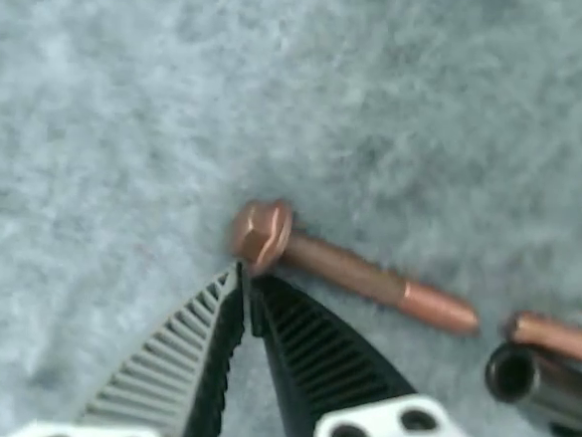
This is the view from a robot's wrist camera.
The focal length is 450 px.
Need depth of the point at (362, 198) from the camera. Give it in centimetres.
11.6
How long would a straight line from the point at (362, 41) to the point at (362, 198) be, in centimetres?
3.7
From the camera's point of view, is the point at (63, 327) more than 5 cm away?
yep
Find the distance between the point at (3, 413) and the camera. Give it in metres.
0.123
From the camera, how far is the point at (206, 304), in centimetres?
11.1
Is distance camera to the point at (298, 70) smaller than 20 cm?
yep
